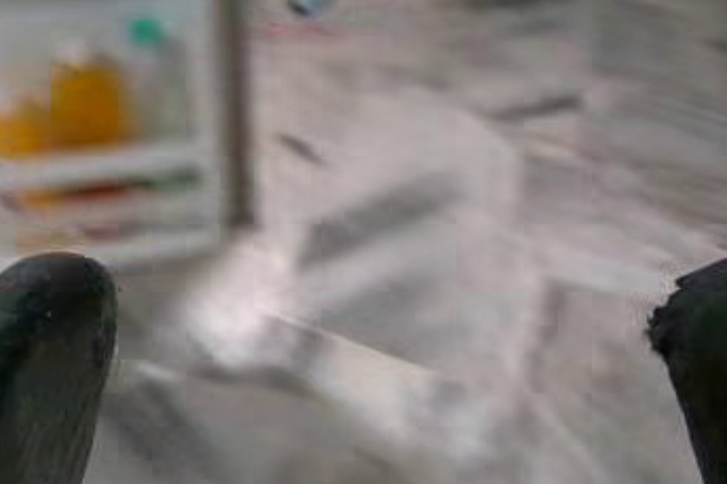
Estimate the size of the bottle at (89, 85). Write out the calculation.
Actual size: about 9.4 cm
Endpoints: (86, 46), (94, 147)
Apparent size = sqrt((94 - 86)^2 + (147 - 46)^2) = 101 px
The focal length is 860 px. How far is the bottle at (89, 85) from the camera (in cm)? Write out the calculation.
Depth = focal length * actual size / apparent size = 860 * 9.4 / 101 = 80.0 cm
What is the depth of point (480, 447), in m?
1.044
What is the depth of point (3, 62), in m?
0.795
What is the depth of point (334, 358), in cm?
114.1
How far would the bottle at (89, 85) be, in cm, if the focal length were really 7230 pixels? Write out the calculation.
Depth = focal length * actual size / apparent size = 7230 * 9.4 / 101 = 672.9 cm
